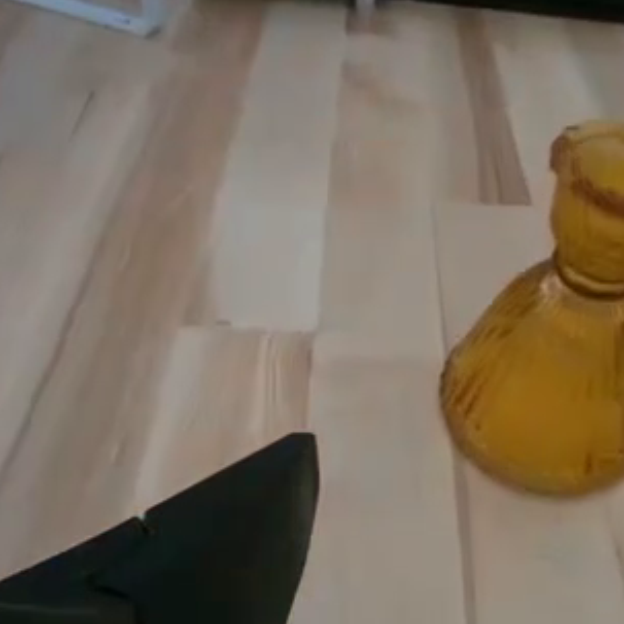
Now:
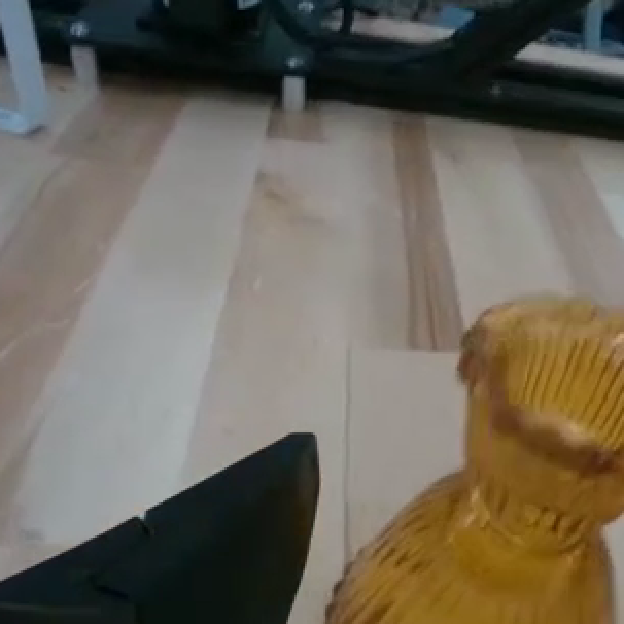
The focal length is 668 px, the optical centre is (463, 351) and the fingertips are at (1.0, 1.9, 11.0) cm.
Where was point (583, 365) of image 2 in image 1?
out of view
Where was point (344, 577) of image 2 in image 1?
[451, 355]
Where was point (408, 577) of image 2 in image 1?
[498, 341]
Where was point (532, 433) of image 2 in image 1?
[598, 192]
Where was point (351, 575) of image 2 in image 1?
[455, 353]
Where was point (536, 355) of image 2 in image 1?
[602, 156]
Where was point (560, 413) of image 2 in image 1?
[618, 185]
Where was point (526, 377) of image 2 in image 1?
[594, 168]
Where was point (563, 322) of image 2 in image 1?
[621, 136]
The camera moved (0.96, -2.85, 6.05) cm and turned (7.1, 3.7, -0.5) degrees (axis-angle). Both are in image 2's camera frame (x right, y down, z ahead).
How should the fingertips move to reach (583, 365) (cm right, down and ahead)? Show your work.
In image 1: out of view, so can't triangulate
Depth ≈ 10.5 cm
Right of the camera = (x - centre x) * depth / focal length = (583 - 463) * 10.5 / 668 = 1.9 cm
Down from the camera = (y - centre y) * depth / focal length = (365 - 351) * 10.5 / 668 = 0.2 cm
Offset = (right, down, depth) - fingertips = (1.9, 0.2, 10.5) - (1.0, 1.9, 11.0) = (0.9, -1.7, -0.5) cm
Would closing now pinch that exact spot? maybe
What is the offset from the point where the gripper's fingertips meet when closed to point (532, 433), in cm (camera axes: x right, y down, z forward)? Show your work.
In image 1: (598, 192)
Lens distortion: small
Corrected for the turn = (598, 192) rotated by (-7.1, -3.7, 0.5) degrees = (552, 280)
Disparity in y = 280 - 433 = -153 px
Pixels from centre = 280 - 351 = -71 px
Depth = (focal length * move down - pixels from centre * move ahead) / disparity = (668 * (-2.85) - (-71) * 6.05) / (-153) = (-1903.8 - (-429.55)) / (-153) = -1474.25 / (-153) = 9.6 cm
Right of the camera = (x - centre x) * depth / focal length = (532 - 463) * 9.6 / 668 = 1.0 cm
Down from the camera = (y - centre y) * depth / focal length = (433 - 351) * 9.6 / 668 = 1.2 cm
Offset = (right, down, depth) - fingertips = (1.0, 1.2, 9.6) - (1.0, 1.9, 11.0) = (0.0, -0.7, -1.4) cm
Would closing now pinch that exact spot? maybe
